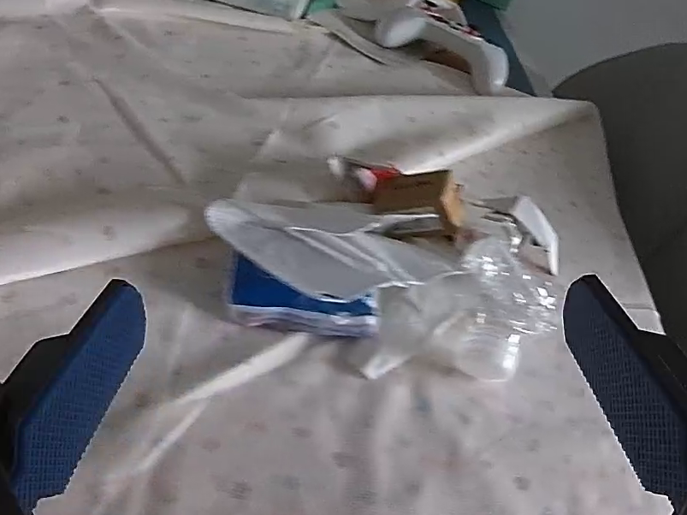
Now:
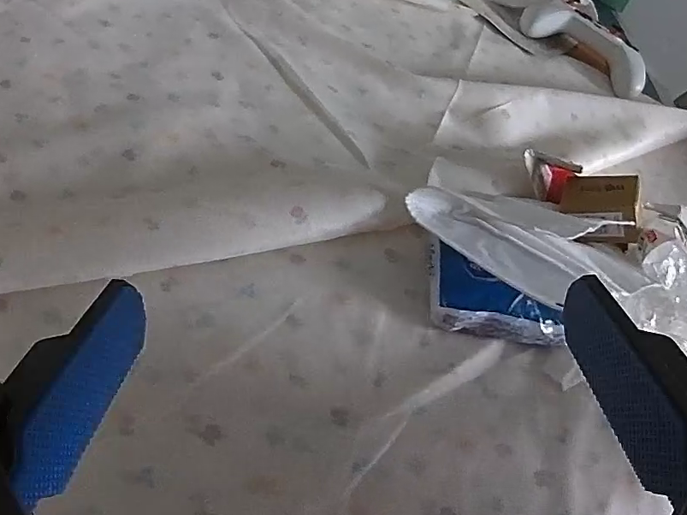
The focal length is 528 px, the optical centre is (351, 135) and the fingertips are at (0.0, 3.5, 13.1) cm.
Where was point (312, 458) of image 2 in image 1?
[115, 436]
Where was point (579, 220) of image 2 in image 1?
[379, 216]
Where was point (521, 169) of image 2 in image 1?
[331, 176]
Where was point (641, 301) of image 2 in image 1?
[447, 289]
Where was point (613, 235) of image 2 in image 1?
[427, 229]
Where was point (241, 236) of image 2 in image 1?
[62, 253]
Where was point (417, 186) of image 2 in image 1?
[217, 199]
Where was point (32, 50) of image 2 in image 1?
out of view
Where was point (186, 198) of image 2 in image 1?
[20, 226]
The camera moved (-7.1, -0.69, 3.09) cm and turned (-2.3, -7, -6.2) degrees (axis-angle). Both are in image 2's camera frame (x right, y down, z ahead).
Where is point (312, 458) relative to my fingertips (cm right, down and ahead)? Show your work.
Same point in image 1: (115, 436)
Lens distortion: too large to triangulate
Depth ≈ 15.5 cm
Right of the camera ≈ -1.3 cm
Down from the camera ≈ 11.0 cm
Offset = (right, down, depth) - fingertips = (-1.3, 11.0, 15.5) - (0.0, 3.5, 13.1) = (-1.3, 7.5, 2.4) cm
Between the fingers? no
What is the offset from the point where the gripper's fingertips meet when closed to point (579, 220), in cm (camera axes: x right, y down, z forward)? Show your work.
Same point in image 1: (379, 216)
Lens distortion: too large to triangulate
Depth ≈ 25.0 cm
Right of the camera ≈ 11.7 cm
Down from the camera ≈ 4.3 cm
Offset = (right, down, depth) - fingertips = (11.7, 4.3, 25.0) - (0.0, 3.5, 13.1) = (11.7, 0.8, 11.9) cm
Between the fingers? no
